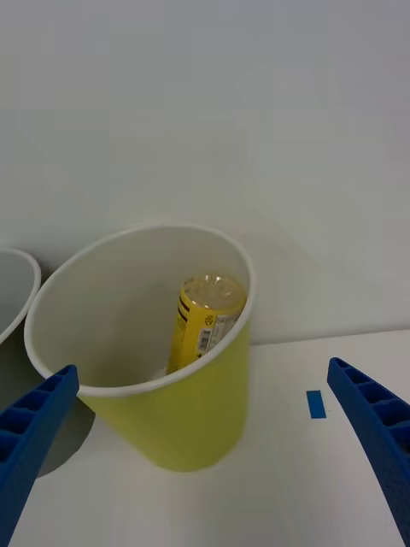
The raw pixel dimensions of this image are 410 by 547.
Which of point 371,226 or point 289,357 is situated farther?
point 289,357

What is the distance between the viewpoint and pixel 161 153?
0.326 meters

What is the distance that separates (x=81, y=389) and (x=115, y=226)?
0.670 feet

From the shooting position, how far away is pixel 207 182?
34.5cm

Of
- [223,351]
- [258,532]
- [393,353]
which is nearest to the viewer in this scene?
[223,351]

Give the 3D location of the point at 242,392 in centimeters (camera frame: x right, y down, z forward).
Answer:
(4.1, 11.9, 34.2)

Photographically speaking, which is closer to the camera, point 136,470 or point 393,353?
point 136,470

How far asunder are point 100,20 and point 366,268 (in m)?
0.377

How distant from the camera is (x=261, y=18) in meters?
0.259

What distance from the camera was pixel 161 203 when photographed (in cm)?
36.2

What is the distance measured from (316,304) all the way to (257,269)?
0.356 ft

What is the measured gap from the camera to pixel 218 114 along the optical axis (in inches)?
11.93

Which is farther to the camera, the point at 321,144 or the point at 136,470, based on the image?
the point at 136,470

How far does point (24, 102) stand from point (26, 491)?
320 millimetres

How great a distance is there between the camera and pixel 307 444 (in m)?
0.390

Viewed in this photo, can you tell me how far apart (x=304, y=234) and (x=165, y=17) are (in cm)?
24.7

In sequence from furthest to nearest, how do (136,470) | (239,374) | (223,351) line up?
(136,470), (239,374), (223,351)

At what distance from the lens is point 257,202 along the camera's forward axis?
359mm

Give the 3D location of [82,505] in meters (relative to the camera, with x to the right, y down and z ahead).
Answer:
(-0.136, 0.263, 0.379)

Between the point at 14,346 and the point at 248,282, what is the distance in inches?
8.40

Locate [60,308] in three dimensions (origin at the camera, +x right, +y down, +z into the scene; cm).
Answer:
(-14.0, 3.2, 33.3)

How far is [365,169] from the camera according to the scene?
0.331 m

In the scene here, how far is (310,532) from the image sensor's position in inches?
12.93
